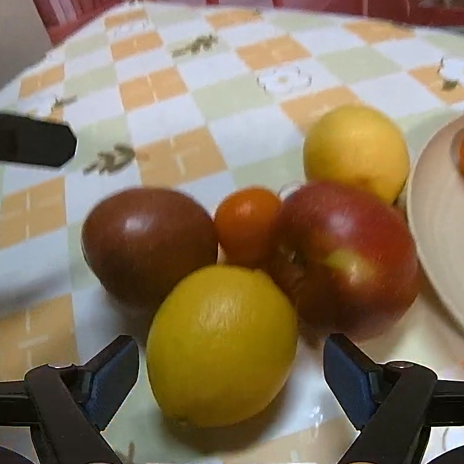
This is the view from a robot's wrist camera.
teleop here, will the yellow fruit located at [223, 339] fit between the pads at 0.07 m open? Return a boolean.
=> true
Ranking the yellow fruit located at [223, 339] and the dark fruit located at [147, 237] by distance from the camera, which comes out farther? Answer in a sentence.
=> Ranking the yellow fruit located at [223, 339] and the dark fruit located at [147, 237] by depth, the farther comes out as the dark fruit.
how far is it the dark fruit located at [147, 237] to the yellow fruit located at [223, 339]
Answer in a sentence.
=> A string stretched from the dark fruit located at [147, 237] to the yellow fruit located at [223, 339] would measure 0.059 m.
